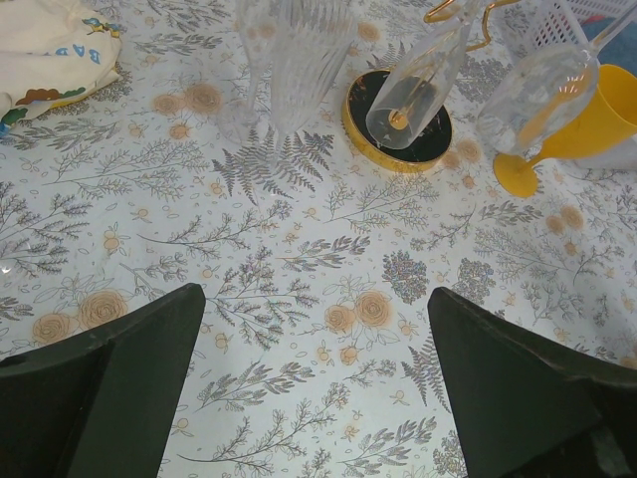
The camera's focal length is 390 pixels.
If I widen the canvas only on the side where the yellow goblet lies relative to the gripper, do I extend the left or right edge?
right
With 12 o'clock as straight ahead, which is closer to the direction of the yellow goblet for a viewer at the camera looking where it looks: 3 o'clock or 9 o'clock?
3 o'clock
